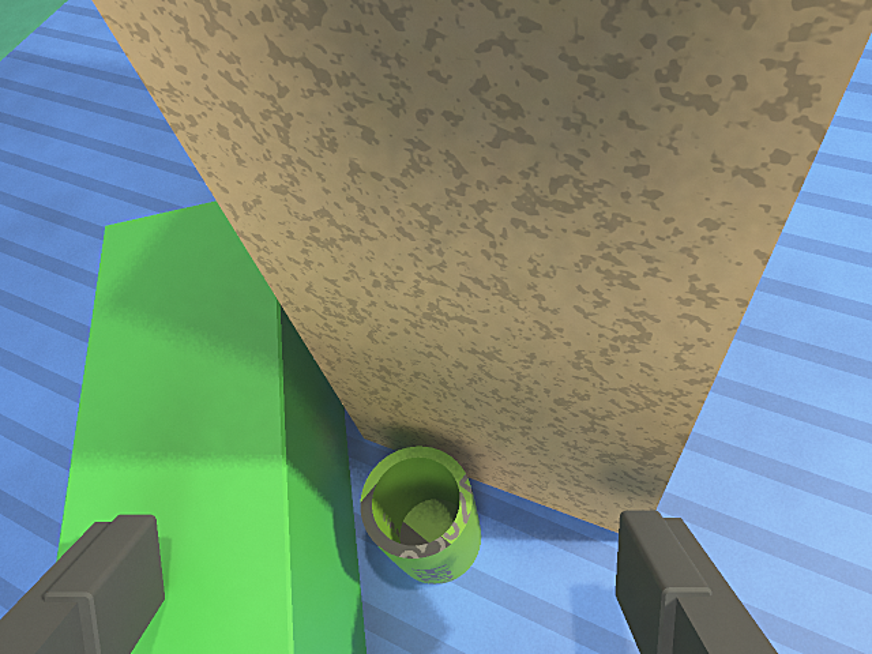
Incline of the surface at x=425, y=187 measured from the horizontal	90 degrees
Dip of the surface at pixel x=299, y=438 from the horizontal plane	90 degrees
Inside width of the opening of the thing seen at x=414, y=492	0.024 metres
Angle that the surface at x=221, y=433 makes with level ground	0 degrees
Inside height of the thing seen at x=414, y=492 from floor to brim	0.035 metres
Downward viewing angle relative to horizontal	57 degrees
